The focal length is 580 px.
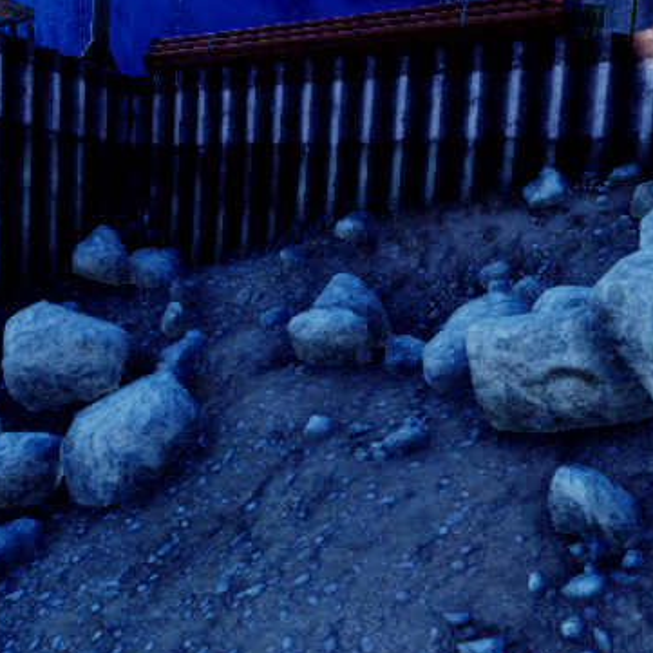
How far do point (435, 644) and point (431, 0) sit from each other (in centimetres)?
1430

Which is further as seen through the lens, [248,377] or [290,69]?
[290,69]

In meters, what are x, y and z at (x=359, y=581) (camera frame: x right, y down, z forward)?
(0.15, 1.24, 2.99)

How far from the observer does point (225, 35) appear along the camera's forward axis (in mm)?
9325

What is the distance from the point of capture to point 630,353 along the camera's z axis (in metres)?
3.08

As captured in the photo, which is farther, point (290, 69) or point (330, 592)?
point (290, 69)

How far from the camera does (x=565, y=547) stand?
2763mm

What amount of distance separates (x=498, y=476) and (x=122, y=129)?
9.12 meters

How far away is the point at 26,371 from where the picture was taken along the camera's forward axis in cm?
634

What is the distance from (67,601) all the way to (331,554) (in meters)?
1.93

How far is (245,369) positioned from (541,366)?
346 cm

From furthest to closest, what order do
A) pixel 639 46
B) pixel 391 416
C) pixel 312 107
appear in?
pixel 312 107 → pixel 639 46 → pixel 391 416

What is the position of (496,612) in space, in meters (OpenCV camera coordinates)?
(0.70, 1.18, 2.58)

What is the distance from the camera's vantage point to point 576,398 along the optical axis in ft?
11.2

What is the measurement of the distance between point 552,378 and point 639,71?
533 cm

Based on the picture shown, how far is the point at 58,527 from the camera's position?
485cm

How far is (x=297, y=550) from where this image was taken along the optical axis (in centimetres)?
342

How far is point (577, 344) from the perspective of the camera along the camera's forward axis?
3.32 m

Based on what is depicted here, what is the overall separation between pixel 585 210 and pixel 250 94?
530 centimetres

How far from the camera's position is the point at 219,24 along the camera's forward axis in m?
15.9

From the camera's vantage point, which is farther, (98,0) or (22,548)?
(98,0)

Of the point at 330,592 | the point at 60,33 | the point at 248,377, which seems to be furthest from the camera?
the point at 60,33

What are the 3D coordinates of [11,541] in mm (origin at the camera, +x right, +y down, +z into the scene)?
(-2498, 1685, 4621)
